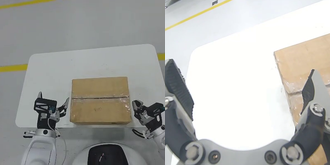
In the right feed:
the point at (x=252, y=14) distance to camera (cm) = 171.0
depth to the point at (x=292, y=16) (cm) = 57.7
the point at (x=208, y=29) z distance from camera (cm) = 188.7
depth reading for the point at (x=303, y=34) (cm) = 51.2
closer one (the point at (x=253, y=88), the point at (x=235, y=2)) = point at (x=253, y=88)
